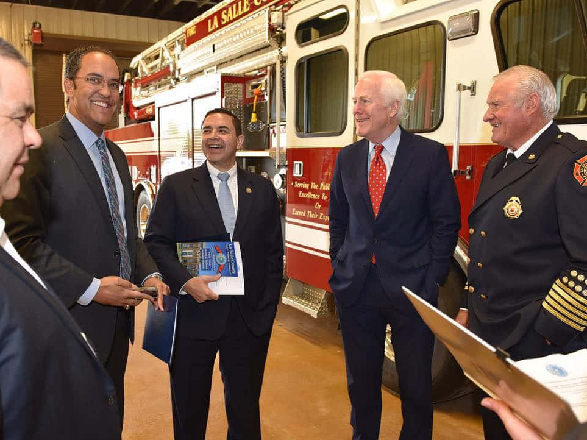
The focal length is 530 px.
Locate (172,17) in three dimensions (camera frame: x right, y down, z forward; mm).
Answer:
(-3240, -5424, 14275)

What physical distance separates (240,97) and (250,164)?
2.18ft

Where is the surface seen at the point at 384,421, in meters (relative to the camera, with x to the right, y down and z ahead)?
(0.55, 1.22, 3.24)

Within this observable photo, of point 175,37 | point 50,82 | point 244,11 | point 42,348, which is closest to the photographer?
point 42,348

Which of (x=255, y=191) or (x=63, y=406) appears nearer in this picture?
(x=63, y=406)

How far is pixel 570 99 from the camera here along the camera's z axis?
2.45m

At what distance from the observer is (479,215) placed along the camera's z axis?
2.18 m

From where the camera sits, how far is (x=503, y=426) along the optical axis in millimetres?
2096

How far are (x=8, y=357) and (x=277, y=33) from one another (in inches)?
157

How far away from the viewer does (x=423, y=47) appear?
3.12 meters

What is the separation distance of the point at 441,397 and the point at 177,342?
5.96 feet

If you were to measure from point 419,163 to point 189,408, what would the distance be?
5.02 ft

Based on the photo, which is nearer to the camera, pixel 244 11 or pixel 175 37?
pixel 244 11

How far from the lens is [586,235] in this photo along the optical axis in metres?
1.80

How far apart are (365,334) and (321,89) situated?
2037 mm

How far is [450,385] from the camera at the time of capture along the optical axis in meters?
3.28

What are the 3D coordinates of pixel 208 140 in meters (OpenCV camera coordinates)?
(-0.40, -0.37, 2.50)

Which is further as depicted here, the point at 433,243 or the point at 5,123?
the point at 433,243

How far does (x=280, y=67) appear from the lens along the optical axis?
4390mm

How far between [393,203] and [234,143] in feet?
2.62

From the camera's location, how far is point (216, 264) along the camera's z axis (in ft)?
7.70

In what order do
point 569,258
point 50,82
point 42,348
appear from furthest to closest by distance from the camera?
1. point 50,82
2. point 569,258
3. point 42,348

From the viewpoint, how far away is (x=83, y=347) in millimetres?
1060
